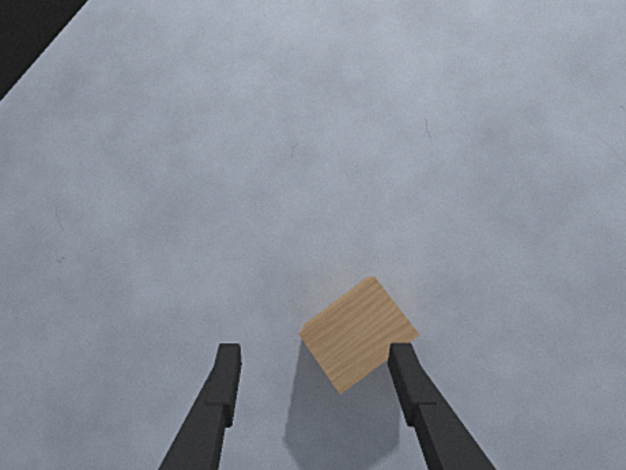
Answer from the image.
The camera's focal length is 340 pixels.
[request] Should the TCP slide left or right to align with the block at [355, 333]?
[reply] Right!
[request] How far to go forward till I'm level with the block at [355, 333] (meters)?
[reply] The block at [355, 333] is 0.040 meters ahead.
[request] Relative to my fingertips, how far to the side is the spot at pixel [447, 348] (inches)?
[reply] 3.6 inches right.
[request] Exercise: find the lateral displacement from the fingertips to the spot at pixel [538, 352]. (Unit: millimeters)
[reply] Probably 144 millimeters right.
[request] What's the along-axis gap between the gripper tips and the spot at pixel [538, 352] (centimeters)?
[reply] 5.0 centimeters ahead.
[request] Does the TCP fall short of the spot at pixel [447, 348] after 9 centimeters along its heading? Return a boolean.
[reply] false
